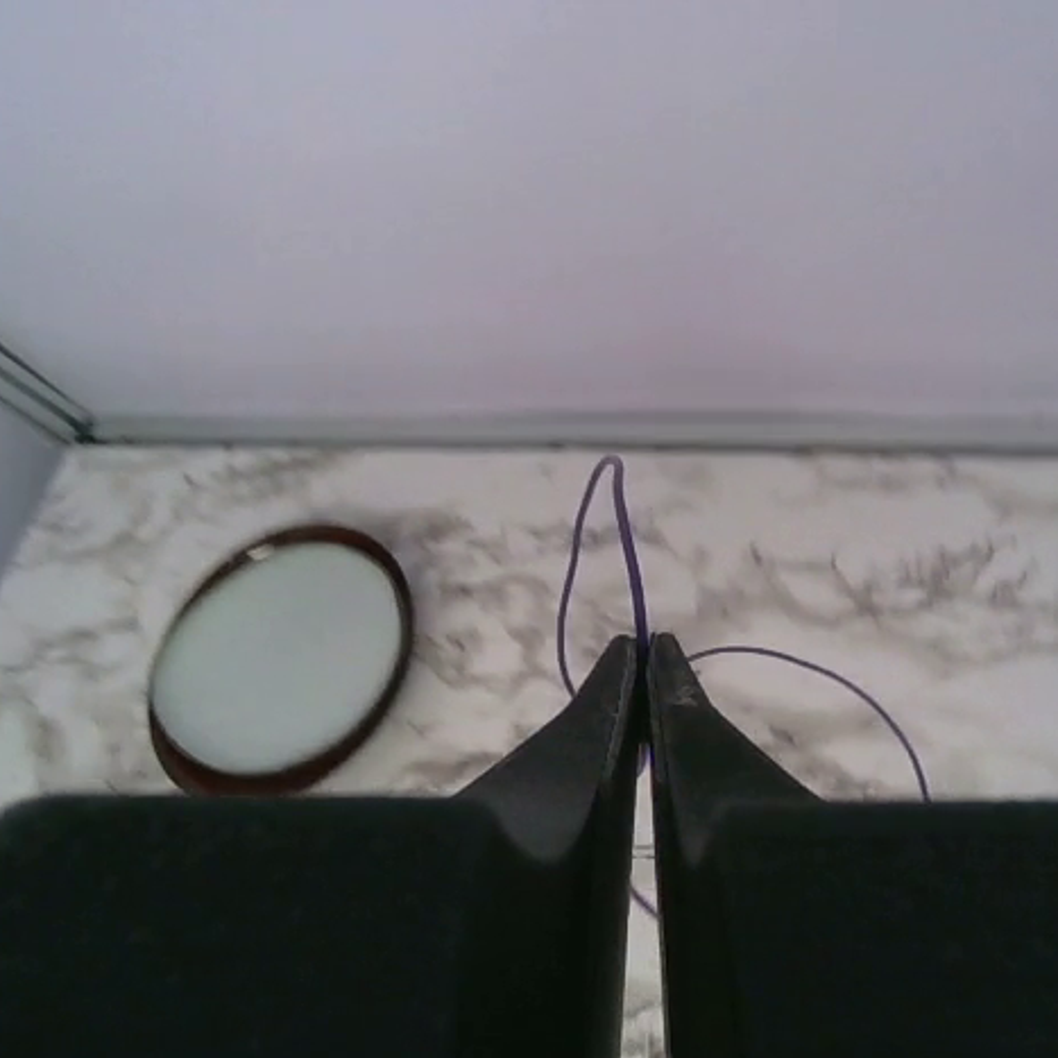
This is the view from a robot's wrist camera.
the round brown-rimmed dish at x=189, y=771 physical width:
205 millimeters
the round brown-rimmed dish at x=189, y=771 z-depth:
580 millimeters
